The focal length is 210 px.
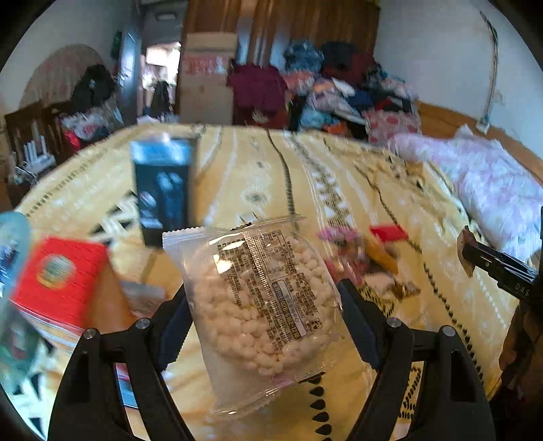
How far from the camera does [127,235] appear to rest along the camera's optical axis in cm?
32.5

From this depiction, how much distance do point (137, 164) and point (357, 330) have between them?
322 millimetres

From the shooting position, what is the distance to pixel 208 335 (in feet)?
0.269

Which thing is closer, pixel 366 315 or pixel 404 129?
pixel 366 315

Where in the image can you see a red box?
(57,277)

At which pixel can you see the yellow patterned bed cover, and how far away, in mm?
(257, 176), 599 mm

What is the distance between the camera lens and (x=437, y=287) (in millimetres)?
332

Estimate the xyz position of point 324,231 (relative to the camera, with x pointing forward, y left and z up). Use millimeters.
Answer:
(451, -121, -12)

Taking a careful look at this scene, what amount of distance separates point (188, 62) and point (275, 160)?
1296mm

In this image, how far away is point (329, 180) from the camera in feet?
2.190

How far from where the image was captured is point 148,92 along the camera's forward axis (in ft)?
9.695

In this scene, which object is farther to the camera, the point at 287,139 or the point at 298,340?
the point at 287,139

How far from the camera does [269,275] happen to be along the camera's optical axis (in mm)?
99

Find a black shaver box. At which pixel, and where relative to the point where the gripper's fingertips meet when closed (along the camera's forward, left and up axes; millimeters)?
[163, 193], offset (154, 162, 85)

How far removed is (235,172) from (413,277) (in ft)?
1.791

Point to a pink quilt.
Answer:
(491, 189)

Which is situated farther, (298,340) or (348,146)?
(348,146)

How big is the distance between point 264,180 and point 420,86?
1.477m

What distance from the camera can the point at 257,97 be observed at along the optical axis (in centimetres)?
131.7

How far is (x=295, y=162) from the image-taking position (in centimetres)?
76.2

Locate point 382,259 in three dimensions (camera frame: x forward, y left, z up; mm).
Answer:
(339, -207, -61)
